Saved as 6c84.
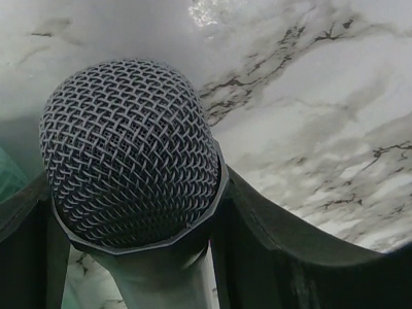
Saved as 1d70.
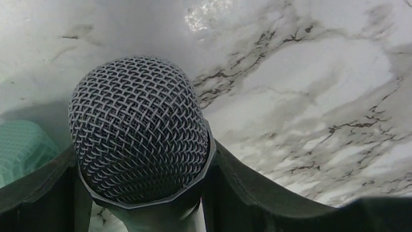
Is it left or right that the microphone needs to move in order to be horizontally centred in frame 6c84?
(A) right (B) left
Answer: A
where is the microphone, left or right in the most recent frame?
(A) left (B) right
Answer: A
